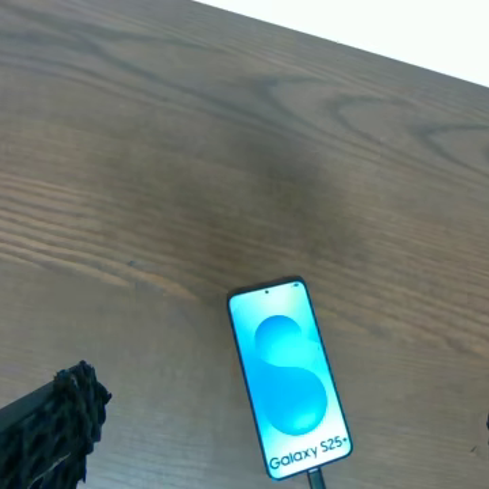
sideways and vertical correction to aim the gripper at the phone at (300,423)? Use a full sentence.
The alignment correction needed for the phone in the gripper's frame is 0.1 inches right and 8.8 inches down.
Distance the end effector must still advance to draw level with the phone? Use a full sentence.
The gripper's remaining advance to be level with the phone is 7.7 inches.
